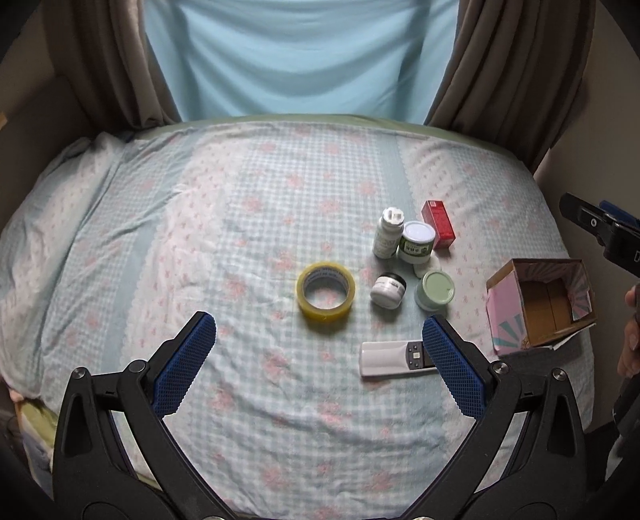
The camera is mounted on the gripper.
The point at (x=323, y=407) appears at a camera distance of 12.7 inches.
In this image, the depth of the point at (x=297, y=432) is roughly 11.7 inches.
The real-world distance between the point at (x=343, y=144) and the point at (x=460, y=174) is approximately 14.0 inches.
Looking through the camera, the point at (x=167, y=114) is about 31.5 inches away.
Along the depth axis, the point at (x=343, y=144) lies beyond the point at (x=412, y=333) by 9.9 inches.
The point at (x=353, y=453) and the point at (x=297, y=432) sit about 3.8 inches from each other.
